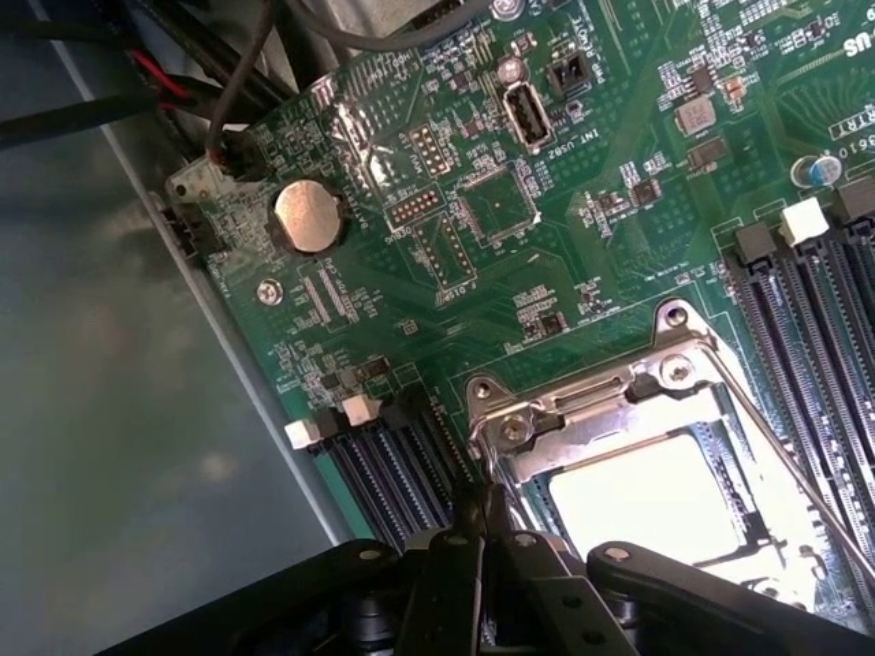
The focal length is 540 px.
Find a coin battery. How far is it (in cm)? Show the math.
Pixel: (309, 216)
Edge pixels: (294, 182), (328, 249)
Apparent span = sqrt((328 - 294)^2 + (249 - 182)^2) = 75 px
Actual span: about 2.0 cm
Depth = focal length * actual span / apparent span = 540 * 2.0 / 75 = 14.4 cm
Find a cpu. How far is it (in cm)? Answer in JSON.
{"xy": [654, 499], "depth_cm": 14.7}
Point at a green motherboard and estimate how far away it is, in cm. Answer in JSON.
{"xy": [451, 274], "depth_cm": 15.1}
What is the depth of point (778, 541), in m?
0.147
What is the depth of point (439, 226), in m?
0.148
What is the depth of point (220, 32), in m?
0.162
